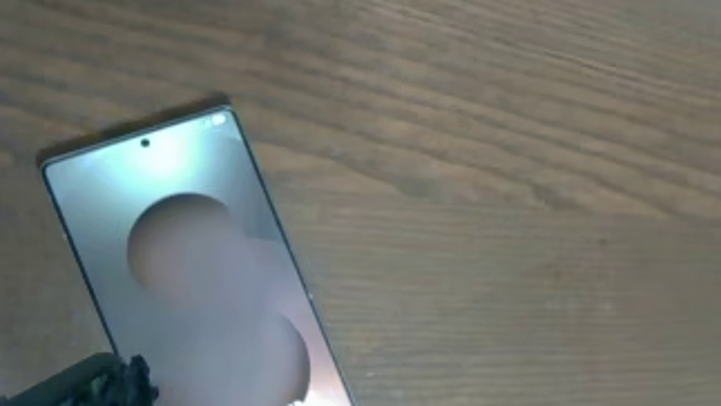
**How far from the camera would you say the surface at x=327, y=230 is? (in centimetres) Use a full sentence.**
The z-distance from the camera to the surface at x=327, y=230 is 34.0 centimetres.

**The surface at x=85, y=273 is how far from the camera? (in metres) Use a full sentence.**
From where the picture was taken, the surface at x=85, y=273 is about 0.295 metres away.

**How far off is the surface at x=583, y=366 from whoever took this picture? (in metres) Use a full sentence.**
The distance between the lens and the surface at x=583, y=366 is 0.383 metres.

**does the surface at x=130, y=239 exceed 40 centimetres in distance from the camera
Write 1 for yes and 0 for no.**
0

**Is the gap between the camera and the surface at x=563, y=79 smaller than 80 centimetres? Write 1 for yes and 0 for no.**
1

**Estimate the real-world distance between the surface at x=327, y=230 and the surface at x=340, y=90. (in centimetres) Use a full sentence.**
From the surface at x=327, y=230 to the surface at x=340, y=90 it is 6.8 centimetres.

